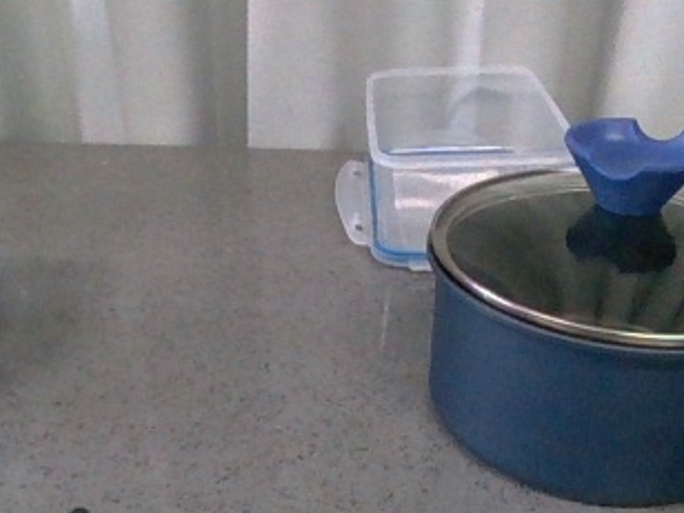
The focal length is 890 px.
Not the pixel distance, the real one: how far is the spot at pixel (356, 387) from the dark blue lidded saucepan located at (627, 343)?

0.160 m

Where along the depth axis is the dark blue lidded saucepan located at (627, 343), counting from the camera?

0.334 m

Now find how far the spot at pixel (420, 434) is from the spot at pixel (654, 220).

0.144 m

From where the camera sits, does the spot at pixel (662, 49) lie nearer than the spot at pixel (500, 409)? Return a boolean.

False

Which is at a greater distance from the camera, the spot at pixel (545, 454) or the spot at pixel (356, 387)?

The spot at pixel (356, 387)

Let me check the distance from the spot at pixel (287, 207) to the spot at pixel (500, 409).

0.322 m

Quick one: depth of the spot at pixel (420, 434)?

0.419 m

